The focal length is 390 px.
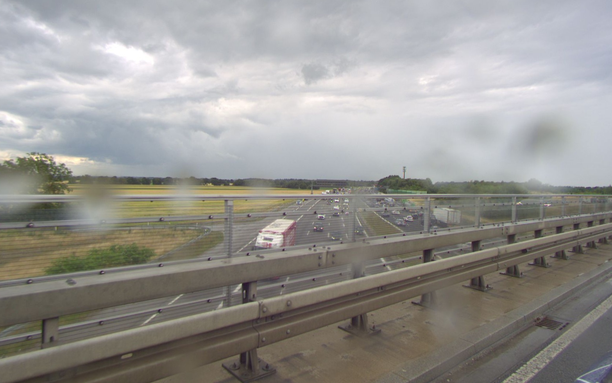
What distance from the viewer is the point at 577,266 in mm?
7449

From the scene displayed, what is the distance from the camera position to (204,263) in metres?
40.8

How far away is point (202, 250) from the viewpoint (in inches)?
1912

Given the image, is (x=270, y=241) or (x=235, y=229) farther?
(x=270, y=241)

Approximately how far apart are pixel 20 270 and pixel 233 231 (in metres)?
44.5

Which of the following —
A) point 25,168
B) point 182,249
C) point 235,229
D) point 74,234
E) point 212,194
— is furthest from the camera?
point 25,168

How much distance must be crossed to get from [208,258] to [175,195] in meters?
41.9

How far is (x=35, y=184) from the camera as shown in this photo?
67.4 metres

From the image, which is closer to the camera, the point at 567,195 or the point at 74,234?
the point at 567,195

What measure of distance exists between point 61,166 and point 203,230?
31.4 metres

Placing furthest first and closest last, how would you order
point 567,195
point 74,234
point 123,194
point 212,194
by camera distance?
point 74,234, point 567,195, point 212,194, point 123,194

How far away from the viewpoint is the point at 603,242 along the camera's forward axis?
1085cm

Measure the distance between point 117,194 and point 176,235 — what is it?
64.1m

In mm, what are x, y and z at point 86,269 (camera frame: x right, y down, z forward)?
(-18279, 6259, 31163)

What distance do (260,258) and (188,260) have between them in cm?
1103

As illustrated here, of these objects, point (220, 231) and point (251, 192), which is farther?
point (220, 231)

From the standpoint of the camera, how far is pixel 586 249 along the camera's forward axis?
9.40 meters

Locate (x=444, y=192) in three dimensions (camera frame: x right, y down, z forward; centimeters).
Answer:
(238, 2, 692)

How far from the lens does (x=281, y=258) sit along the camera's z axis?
122 ft

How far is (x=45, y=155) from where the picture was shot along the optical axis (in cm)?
7078

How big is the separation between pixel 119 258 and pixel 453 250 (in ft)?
119

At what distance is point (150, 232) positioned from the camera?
2567 inches

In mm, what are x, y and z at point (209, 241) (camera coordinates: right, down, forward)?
(-14189, 7112, 55948)
